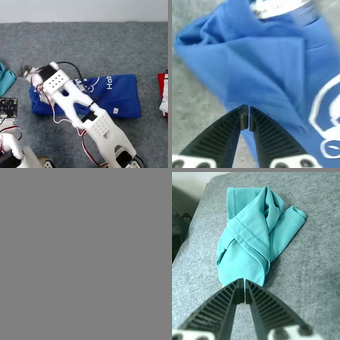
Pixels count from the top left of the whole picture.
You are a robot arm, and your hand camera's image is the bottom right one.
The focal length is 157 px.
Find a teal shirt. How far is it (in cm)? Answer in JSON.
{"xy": [257, 235], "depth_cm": 26.4}
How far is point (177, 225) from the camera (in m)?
0.46
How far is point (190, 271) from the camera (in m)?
0.39
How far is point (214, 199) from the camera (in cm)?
48.6
